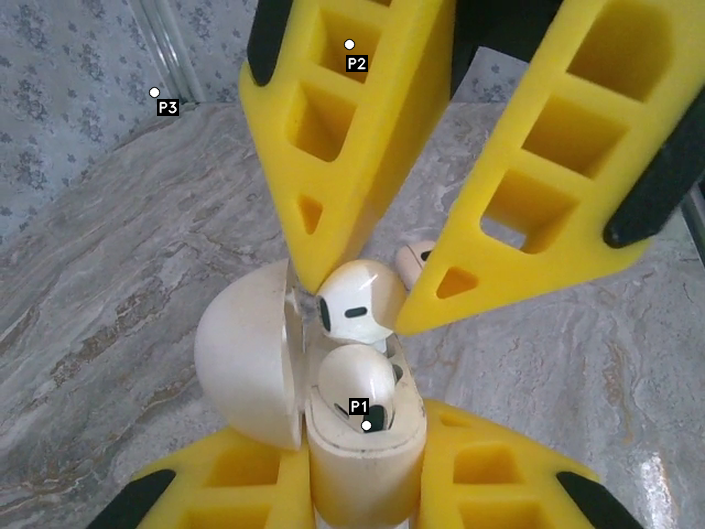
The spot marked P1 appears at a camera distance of 6.5cm.
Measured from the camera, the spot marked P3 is 71.7cm away.
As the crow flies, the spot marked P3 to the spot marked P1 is 79.5cm.
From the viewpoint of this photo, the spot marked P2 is 6.9cm away.
